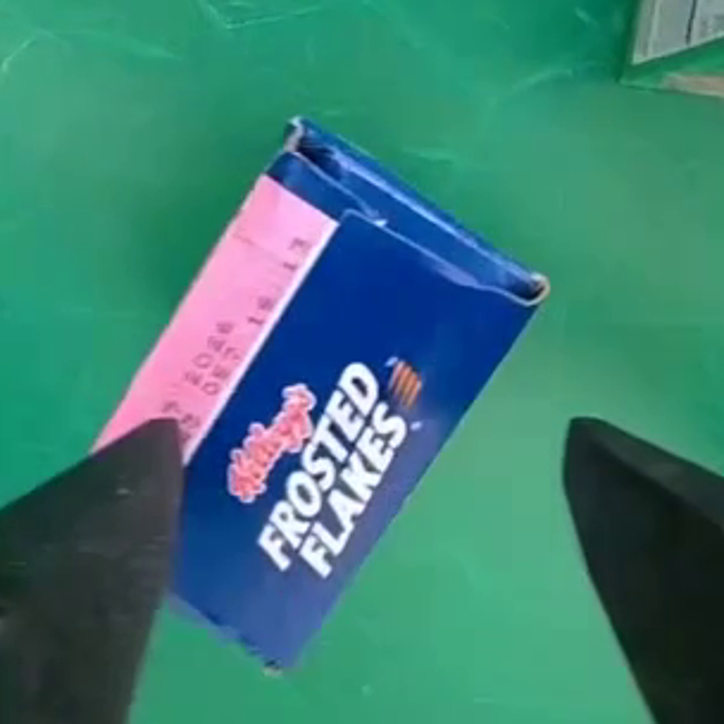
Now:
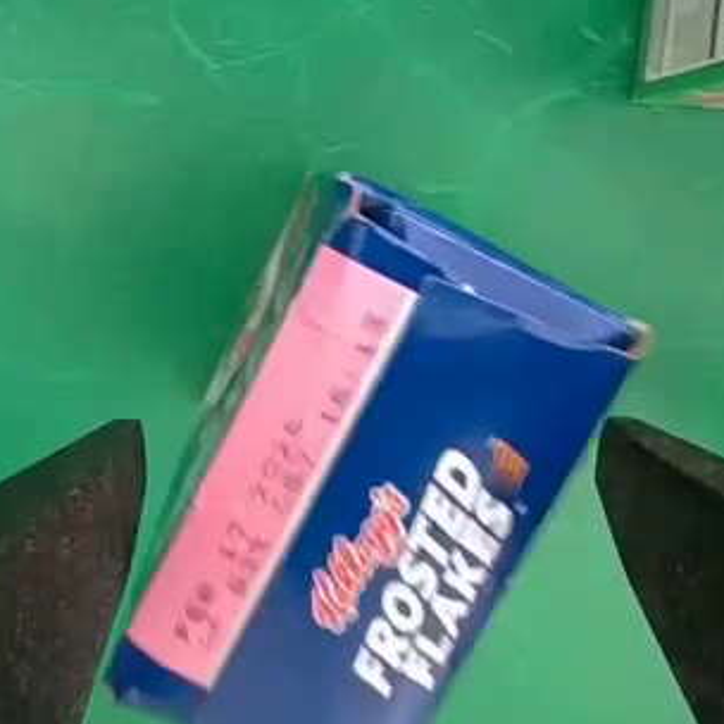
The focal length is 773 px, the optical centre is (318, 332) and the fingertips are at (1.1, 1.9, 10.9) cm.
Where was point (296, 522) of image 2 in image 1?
[222, 405]
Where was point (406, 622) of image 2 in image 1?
[306, 508]
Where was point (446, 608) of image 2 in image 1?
[342, 503]
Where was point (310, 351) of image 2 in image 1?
[244, 263]
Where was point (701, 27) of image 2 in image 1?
[681, 12]
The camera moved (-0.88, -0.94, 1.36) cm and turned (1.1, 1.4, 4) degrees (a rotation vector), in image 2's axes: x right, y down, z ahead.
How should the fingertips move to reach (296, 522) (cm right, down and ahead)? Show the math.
Same point in image 1: (222, 405)
Lens distortion: small
With the camera's turn undone = (222, 405) rotated by (-1.1, -1.4, -4) degrees = (208, 427)
Parallax in y = 427 - 522 = -95 px
Pixels from centre = 427 - 332 = 95 px
Depth = (focal length * move down - pixels from centre * move ahead) / parallax = (773 * (-0.94) - 95 * 1.36) / (-95) = (-726.62 - 129.2) / (-95) = -855.82 / (-95) = 9.0 cm
Right of the camera = (x - centre x) * depth / focal length = (296 - 318) * 9.0 / 773 = -0.3 cm
Down from the camera = (y - centre y) * depth / focal length = (522 - 332) * 9.0 / 773 = 2.2 cm
From the fingertips = (right, down, depth) - fingertips = (-0.3, 2.2, 9.0) - (1.1, 1.9, 10.9) = (-1.4, 0.3, -1.9) cm
Would closing now pinch that exact spot? yes
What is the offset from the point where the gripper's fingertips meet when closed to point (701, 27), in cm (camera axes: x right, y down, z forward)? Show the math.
Same point in image 1: (681, 12)
Lens distortion: small
With the camera's turn undone = (681, 12) rotated by (-1.1, -1.4, -4) degrees = (633, 9)
Parallax in x = 633 - 701 = -68 px
Pixels from centre = 633 - 318 = 315 px
Depth = (focal length * move right - pixels from centre * move ahead) / parallax = (773 * (-0.88) - 315 * 1.36) / (-68) = (-680.24 - 428.4) / (-68) = -1108.64 / (-68) = 16.3 cm
Right of the camera = (x - centre x) * depth / focal length = (701 - 318) * 16.3 / 773 = 8.1 cm
Down from the camera = (y - centre y) * depth / focal length = (27 - 332) * 16.3 / 773 = -6.4 cm
From the fingertips = (right, down, depth) - fingertips = (8.1, -6.4, 16.3) - (1.1, 1.9, 10.9) = (7.0, -8.3, 5.4) cm
Would closing now pinch that exact spot? no
